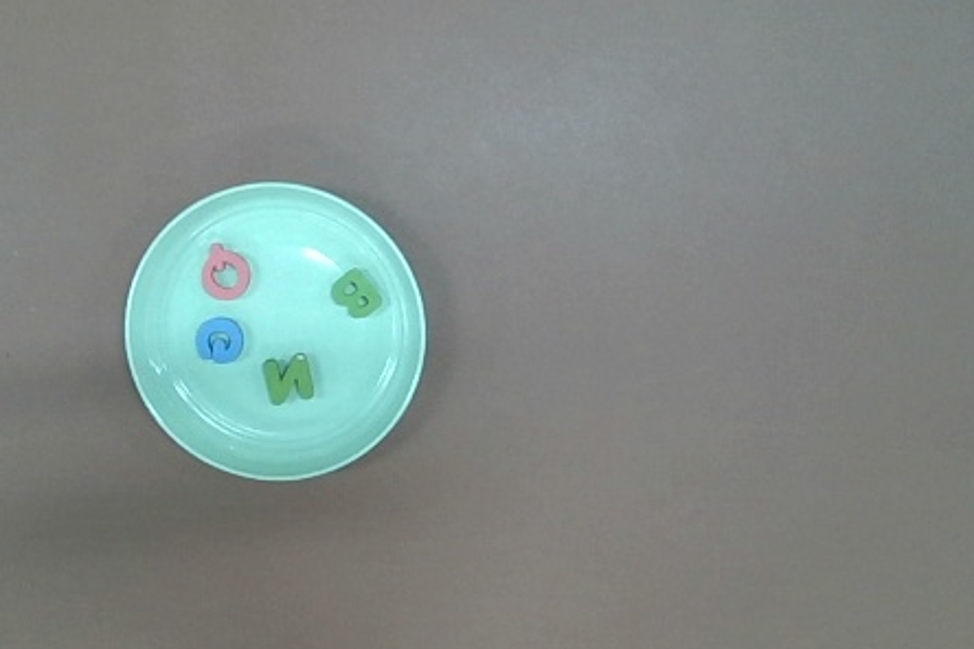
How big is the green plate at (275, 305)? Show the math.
Physical size ≈ 19.7 cm
Edges: (126, 331), (424, 331)
Size in the image = 424 − 126 = 298 px
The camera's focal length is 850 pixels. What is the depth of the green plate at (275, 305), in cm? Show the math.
Depth = focal length × physical size / size in the image = 850 × 19.7 / 298 = 56.2 cm
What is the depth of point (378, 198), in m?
0.571
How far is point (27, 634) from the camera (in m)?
0.623
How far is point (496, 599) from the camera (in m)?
0.617
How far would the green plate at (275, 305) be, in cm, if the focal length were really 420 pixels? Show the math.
Depth = focal length × physical size / size in the image = 420 × 19.7 / 298 = 27.8 cm
